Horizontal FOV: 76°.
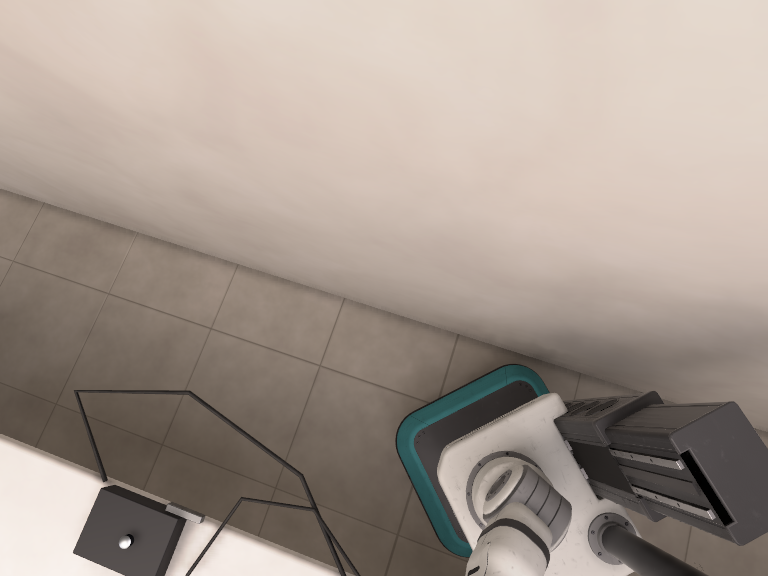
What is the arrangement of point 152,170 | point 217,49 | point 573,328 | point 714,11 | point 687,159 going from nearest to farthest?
point 714,11 → point 687,159 → point 217,49 → point 152,170 → point 573,328

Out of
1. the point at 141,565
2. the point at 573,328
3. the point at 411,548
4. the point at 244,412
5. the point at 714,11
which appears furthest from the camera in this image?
the point at 244,412

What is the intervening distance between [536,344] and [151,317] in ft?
4.692

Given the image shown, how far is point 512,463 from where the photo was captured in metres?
0.891

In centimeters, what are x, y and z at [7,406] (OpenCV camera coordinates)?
(-142.2, 44.7, 185.1)

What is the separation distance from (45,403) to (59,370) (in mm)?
127

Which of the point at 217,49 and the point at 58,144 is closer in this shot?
the point at 217,49

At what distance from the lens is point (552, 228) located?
74.0cm

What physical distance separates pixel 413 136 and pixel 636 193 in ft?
0.908

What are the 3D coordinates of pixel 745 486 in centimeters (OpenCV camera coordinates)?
(40.5, 22.3, 55.0)

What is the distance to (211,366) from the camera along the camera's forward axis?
6.035 feet

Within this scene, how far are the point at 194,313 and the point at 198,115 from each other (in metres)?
1.264

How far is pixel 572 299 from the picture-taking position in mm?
1020

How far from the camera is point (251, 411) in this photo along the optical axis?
178.8 centimetres

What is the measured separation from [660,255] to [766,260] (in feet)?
0.399

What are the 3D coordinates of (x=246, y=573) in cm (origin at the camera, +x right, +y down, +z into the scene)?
(-27.9, 58.0, 99.6)

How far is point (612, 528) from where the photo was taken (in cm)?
90.2

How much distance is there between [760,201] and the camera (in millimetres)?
519

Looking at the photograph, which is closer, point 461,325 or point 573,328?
point 573,328

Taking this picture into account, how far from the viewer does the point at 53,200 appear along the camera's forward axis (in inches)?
76.45

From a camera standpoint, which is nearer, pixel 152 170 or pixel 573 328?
pixel 152 170

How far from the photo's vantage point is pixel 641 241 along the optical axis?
68.7 cm

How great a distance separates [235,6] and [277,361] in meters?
1.464
